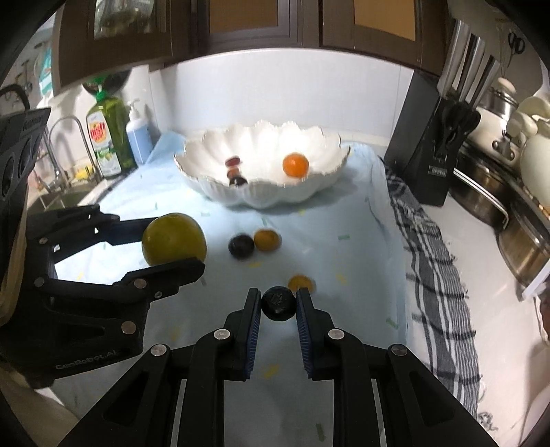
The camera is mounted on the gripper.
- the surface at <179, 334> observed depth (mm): 160
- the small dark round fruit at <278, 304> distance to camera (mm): 113
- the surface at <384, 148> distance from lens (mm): 414
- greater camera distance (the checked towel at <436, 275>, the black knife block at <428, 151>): black knife block
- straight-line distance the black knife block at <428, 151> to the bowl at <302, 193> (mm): 226
